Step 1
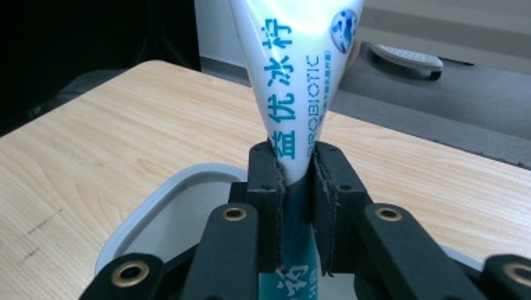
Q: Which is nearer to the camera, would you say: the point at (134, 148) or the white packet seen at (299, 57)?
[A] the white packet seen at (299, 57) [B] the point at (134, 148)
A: [A]
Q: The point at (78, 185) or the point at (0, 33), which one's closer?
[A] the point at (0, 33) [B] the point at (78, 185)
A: [B]
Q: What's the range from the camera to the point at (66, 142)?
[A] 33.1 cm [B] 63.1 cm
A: [A]
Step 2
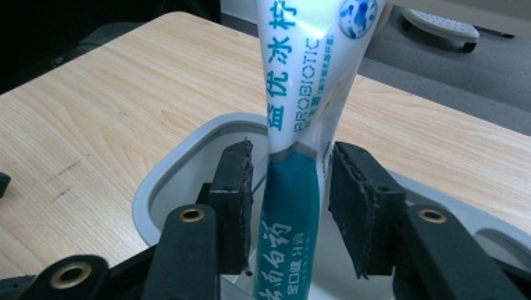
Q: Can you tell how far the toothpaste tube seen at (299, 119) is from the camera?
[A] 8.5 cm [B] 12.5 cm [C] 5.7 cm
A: [A]
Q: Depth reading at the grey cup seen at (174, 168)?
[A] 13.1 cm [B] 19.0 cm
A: [A]
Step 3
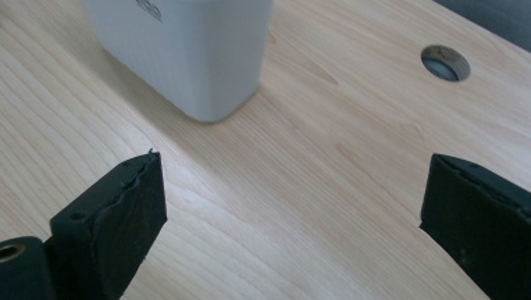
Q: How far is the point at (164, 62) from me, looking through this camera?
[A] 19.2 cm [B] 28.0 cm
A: [A]
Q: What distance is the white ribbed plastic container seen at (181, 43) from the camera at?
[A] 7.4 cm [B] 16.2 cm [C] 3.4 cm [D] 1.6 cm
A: [B]
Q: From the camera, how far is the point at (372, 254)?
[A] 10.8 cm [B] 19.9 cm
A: [B]
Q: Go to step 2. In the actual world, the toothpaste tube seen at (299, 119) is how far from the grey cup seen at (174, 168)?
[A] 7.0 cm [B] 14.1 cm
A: [A]
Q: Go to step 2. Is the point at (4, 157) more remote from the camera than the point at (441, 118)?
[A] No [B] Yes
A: [A]
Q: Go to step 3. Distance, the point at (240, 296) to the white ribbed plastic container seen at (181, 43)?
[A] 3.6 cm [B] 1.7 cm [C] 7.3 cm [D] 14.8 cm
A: [D]
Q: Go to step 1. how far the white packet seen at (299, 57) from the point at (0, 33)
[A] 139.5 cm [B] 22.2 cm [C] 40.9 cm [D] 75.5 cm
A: [A]
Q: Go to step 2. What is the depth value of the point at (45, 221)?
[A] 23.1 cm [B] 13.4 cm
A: [A]
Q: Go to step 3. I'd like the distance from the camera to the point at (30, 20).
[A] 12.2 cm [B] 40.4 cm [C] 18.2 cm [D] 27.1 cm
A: [D]
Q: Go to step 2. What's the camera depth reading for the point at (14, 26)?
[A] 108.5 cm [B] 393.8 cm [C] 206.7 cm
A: [A]
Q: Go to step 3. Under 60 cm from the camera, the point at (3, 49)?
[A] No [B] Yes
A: [B]
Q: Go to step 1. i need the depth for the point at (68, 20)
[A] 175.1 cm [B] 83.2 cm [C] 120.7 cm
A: [C]
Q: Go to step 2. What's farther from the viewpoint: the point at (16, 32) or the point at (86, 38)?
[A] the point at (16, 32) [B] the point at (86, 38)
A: [B]
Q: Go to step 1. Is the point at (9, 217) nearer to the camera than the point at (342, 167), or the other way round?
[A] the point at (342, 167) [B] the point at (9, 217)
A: [A]
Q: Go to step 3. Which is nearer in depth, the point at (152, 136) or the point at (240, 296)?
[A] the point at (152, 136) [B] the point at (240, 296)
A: [B]
